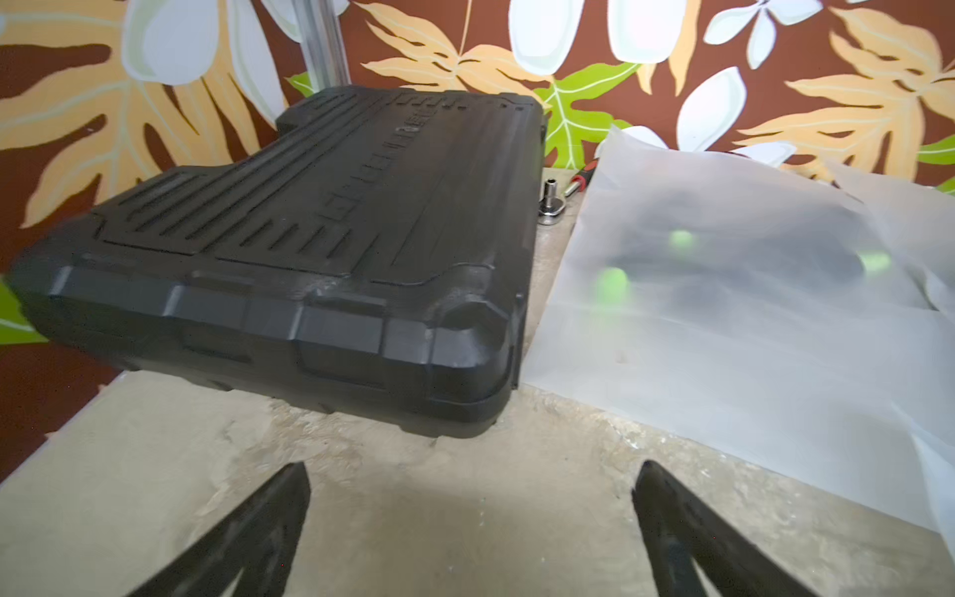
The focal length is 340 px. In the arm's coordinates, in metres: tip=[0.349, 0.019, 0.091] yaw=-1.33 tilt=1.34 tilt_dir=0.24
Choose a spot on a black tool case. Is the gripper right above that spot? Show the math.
Black tool case: pixel (319, 248)
Going straight down, the gripper lands at: (474, 564)
Offset right in the image: about -0.081 m
Offset up in the image: about 0.106 m
Image right, in the arm's axes = (cos(yaw), sin(yaw)) = (cos(-1.33), sin(-1.33)) = (0.238, -0.971)
Image up, in the arm's axes = (-sin(yaw), cos(yaw)) = (0.971, 0.238)
Move = offset right * image right + offset up * image up = -0.081 * (0.238, -0.971) + 0.106 * (0.971, 0.238) = (0.084, 0.104) m
New position = tip + move = (0.349, 0.019) + (0.084, 0.104) = (0.433, 0.123) m
Distance to move = sqrt(0.084^2 + 0.104^2) = 0.134 m
Lined up (within 0.02 m)? 0.134 >= 0.02, so no
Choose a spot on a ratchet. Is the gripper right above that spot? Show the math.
Ratchet: pixel (555, 199)
Going straight down, the gripper lands at: (474, 564)
Offset right in the image: about 0.083 m
Offset up in the image: about 0.278 m
Image right, in the arm's axes = (cos(yaw), sin(yaw)) = (cos(-1.33), sin(-1.33)) = (0.238, -0.971)
Image up, in the arm's axes = (-sin(yaw), cos(yaw)) = (0.971, 0.238)
Move = offset right * image right + offset up * image up = 0.083 * (0.238, -0.971) + 0.278 * (0.971, 0.238) = (0.290, -0.014) m
New position = tip + move = (0.349, 0.019) + (0.290, -0.014) = (0.639, 0.005) m
Distance to move = sqrt(0.290^2 + (-0.014)^2) = 0.290 m
Lined up (within 0.02 m)? 0.290 >= 0.02, so no
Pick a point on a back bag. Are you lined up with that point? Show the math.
Back bag: pixel (749, 335)
Going straight down, the gripper lands at: (474, 564)
Offset right in the image: about 0.180 m
Offset up in the image: about 0.110 m
Image right, in the arm's axes = (cos(yaw), sin(yaw)) = (cos(-1.33), sin(-1.33)) = (0.238, -0.971)
Image up, in the arm's axes = (-sin(yaw), cos(yaw)) = (0.971, 0.238)
Move = offset right * image right + offset up * image up = 0.180 * (0.238, -0.971) + 0.110 * (0.971, 0.238) = (0.150, -0.149) m
New position = tip + move = (0.349, 0.019) + (0.150, -0.149) = (0.499, -0.130) m
Distance to move = sqrt(0.150^2 + (-0.149)^2) = 0.211 m
Lined up (within 0.02 m)? 0.211 >= 0.02, so no
